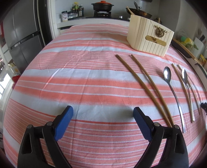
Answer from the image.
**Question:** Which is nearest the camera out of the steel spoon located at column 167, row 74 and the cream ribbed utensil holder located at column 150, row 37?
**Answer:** the steel spoon

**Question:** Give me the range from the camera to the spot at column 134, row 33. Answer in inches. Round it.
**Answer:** ~9 inches

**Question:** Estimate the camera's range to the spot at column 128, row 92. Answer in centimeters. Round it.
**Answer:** ~14 centimeters

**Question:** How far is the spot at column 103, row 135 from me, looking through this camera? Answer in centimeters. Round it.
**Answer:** ~9 centimeters

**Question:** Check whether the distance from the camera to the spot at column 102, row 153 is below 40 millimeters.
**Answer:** no

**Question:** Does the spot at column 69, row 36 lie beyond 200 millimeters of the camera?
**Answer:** yes

